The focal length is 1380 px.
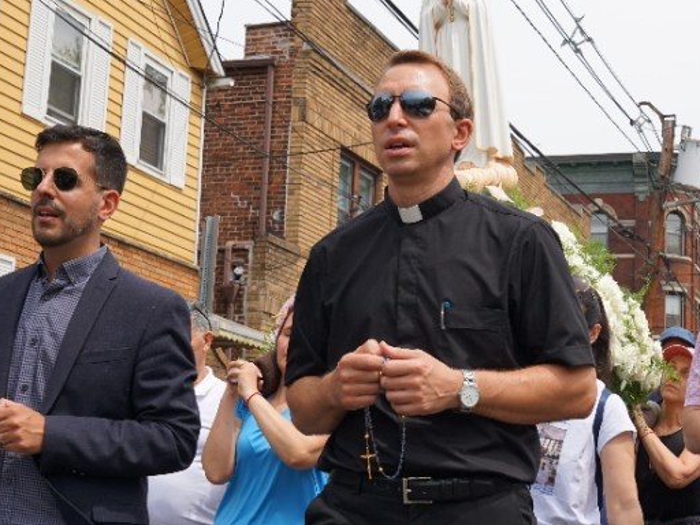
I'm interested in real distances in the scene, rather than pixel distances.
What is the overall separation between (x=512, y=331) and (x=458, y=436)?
32 centimetres

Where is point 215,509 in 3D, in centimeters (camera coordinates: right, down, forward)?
(-63, 116, 654)

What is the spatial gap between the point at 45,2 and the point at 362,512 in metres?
15.9

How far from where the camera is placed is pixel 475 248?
3.57 meters

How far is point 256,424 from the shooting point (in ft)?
19.7

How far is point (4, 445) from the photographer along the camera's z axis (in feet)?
12.8

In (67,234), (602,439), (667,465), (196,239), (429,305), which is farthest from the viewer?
(196,239)

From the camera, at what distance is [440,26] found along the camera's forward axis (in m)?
9.64

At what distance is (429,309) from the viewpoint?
353 cm

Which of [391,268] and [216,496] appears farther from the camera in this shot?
[216,496]

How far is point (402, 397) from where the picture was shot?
330 cm

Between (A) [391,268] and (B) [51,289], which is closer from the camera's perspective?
(A) [391,268]

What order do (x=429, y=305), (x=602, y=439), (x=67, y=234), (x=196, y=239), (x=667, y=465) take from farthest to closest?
(x=196, y=239), (x=667, y=465), (x=602, y=439), (x=67, y=234), (x=429, y=305)

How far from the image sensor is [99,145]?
14.5 ft

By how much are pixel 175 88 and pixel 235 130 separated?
3.57 meters

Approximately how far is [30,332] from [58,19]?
1510 centimetres

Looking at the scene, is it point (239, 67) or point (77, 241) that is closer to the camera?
point (77, 241)

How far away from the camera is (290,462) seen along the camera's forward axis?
5680 mm

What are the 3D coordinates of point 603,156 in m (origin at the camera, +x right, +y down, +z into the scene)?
(11.27, -4.71, 60.56)

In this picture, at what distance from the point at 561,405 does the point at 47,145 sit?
1.87 m

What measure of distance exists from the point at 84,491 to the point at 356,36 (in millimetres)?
22249

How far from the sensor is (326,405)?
3.59 m

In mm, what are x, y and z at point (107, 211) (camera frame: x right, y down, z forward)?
(-778, -165, 4487)
